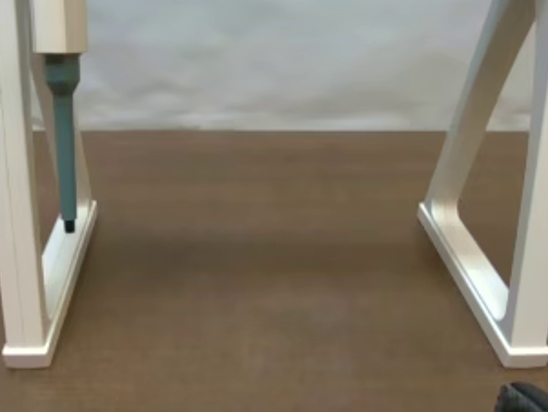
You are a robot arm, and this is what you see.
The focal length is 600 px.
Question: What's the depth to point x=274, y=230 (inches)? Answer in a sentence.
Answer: Point x=274, y=230 has a depth from the camera of 18.4in.

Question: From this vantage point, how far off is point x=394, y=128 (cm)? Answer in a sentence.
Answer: The depth of point x=394, y=128 is 65.3cm.

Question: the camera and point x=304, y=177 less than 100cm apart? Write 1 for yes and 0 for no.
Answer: 1

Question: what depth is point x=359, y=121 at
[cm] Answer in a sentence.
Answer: Point x=359, y=121 is at a depth of 64.5cm.

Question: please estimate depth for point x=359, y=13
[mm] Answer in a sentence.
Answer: Point x=359, y=13 sits 594mm from the camera.

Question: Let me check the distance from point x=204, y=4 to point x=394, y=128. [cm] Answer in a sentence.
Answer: Point x=204, y=4 and point x=394, y=128 sit about 23.9cm from each other.

